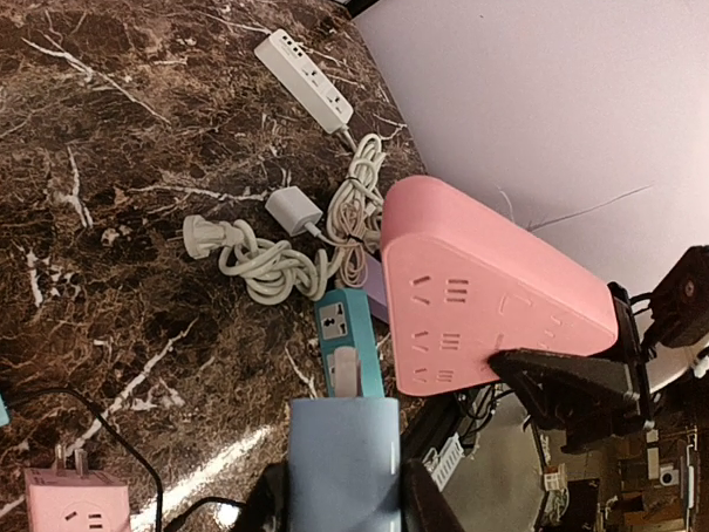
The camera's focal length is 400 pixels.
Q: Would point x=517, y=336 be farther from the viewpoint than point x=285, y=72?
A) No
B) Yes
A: A)
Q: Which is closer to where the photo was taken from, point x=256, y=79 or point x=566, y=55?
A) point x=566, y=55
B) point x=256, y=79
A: B)
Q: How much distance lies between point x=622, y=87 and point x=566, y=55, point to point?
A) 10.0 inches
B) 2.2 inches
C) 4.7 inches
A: C)
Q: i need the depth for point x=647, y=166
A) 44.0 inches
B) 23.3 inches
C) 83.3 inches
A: B)
